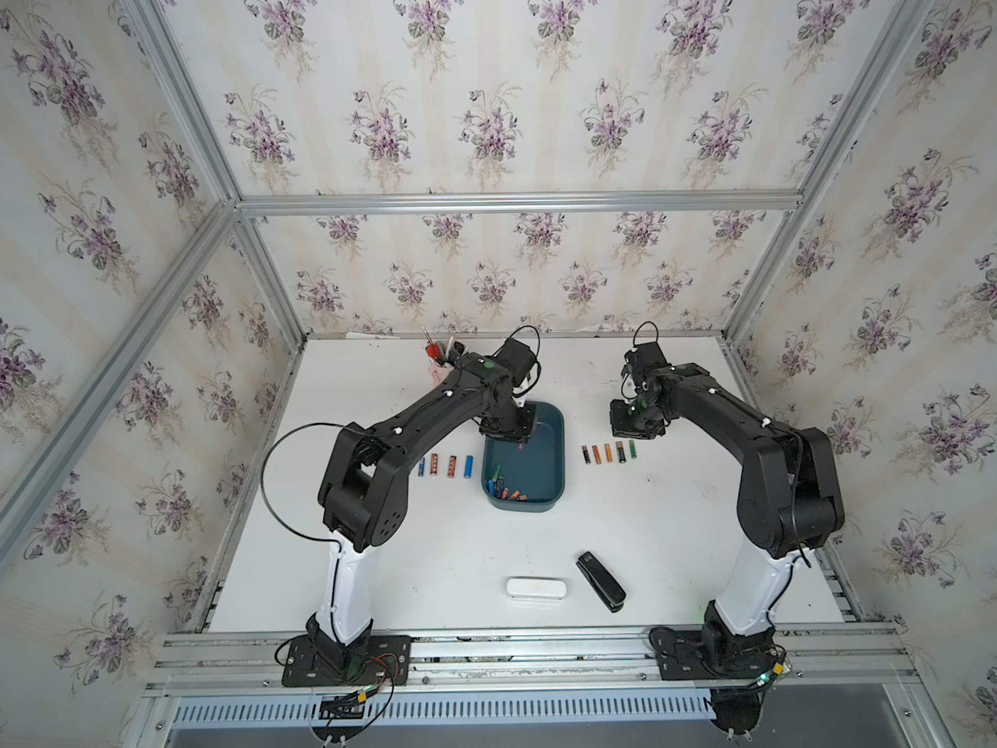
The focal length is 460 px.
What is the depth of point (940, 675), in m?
0.712
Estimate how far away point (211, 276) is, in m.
0.904
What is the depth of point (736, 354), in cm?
125.4
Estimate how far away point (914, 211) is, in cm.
76.1
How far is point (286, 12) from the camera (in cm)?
73.5
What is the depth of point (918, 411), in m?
0.754
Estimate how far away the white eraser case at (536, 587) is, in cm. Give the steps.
Edges: (506, 587), (567, 587)
True span: about 10.7 cm
Span in pixels = 567 - 506 = 61 px
Depth = focal length * true span / span in pixels = 460 * 10.7 / 61 = 80.7 cm
